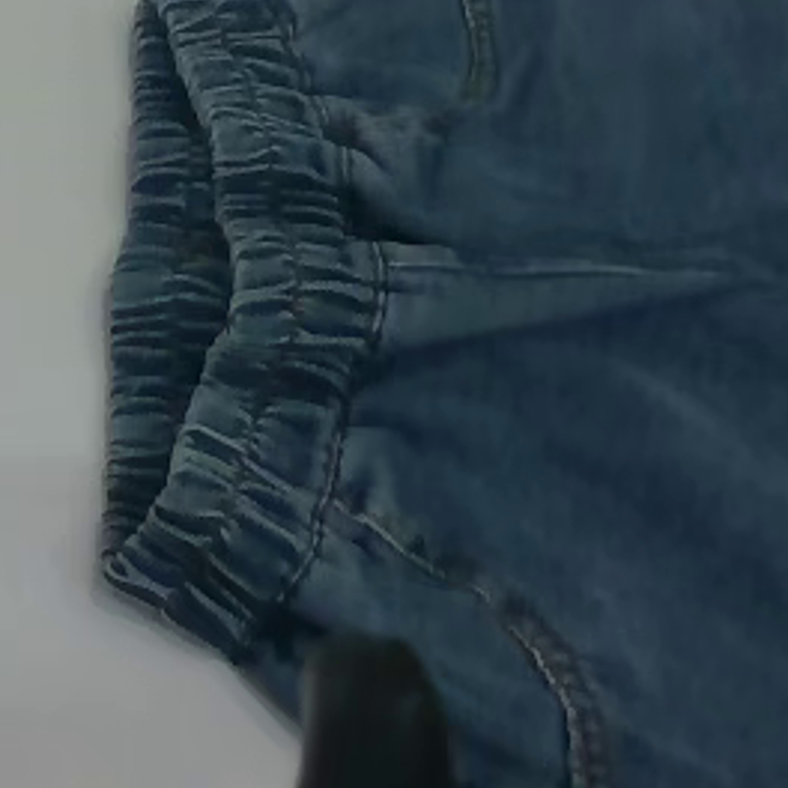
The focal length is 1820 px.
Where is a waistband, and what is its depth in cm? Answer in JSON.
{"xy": [231, 377], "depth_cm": 50.2}
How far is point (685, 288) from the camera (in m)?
0.55
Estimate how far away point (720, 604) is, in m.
0.49
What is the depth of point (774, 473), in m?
0.52
